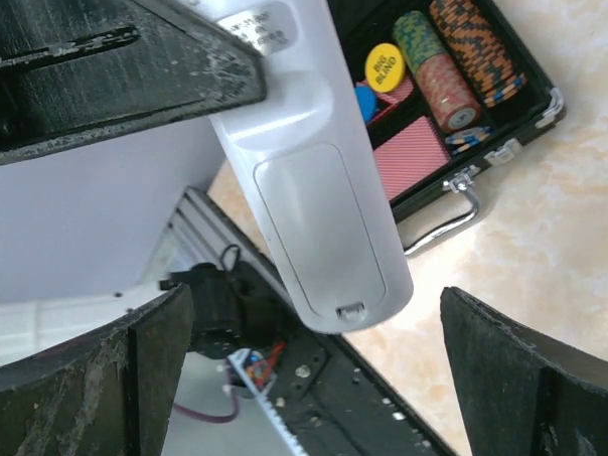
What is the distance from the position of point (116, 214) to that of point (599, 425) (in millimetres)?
725

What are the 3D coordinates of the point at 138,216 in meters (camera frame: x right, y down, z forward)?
(-0.269, -0.018, 0.725)

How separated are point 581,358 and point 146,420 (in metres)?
0.101

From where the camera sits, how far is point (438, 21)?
0.430 metres

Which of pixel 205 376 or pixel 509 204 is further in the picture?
pixel 205 376

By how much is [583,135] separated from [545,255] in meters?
0.106

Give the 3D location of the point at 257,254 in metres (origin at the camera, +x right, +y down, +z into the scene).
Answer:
(-0.062, 0.036, 0.594)

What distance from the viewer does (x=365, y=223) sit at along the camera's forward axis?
0.140 meters

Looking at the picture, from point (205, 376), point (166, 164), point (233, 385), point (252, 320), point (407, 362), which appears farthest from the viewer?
point (166, 164)

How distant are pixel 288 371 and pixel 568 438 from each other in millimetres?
459

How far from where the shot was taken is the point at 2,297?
0.662 metres

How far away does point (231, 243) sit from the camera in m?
0.630

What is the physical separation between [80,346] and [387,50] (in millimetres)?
447

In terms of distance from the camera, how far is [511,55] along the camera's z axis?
1.239ft

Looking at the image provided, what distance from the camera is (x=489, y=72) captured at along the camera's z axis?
379mm

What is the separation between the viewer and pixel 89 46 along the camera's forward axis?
115mm

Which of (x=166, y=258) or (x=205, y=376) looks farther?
(x=166, y=258)

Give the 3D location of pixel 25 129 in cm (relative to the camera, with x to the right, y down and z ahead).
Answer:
(-7.7, -2.7, 12.5)

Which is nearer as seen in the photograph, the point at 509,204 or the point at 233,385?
the point at 509,204

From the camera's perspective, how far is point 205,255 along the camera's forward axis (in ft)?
2.180

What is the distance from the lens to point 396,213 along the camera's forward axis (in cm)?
42.5

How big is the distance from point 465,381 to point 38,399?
0.336ft

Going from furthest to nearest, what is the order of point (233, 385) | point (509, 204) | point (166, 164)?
point (166, 164)
point (233, 385)
point (509, 204)
